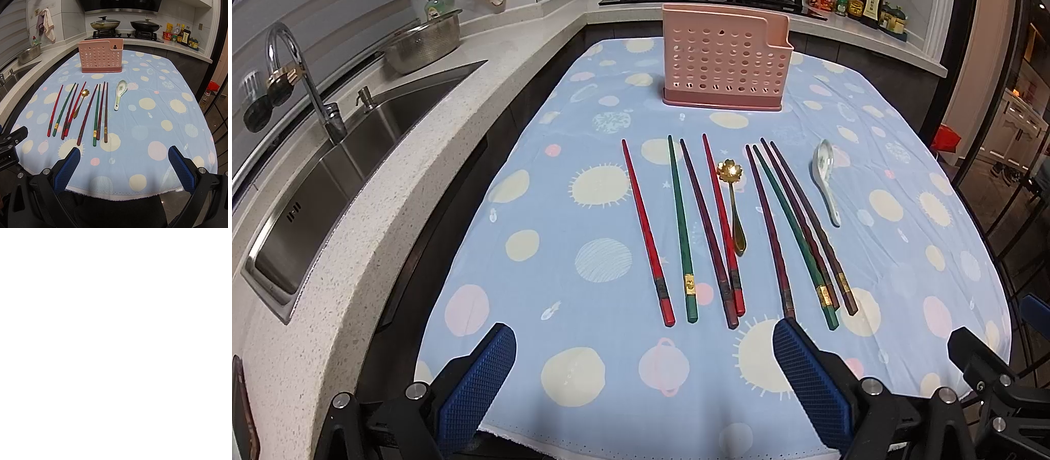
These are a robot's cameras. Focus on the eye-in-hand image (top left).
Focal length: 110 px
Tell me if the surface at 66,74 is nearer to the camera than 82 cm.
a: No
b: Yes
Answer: b: Yes
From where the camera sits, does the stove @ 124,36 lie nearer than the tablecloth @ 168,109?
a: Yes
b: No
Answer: b: No
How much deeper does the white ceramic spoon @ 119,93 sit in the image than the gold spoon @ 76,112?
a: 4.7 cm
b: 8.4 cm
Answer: a: 4.7 cm
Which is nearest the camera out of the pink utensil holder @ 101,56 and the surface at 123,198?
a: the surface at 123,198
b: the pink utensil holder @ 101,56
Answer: a: the surface at 123,198
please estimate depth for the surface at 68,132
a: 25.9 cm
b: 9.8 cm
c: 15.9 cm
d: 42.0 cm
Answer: a: 25.9 cm
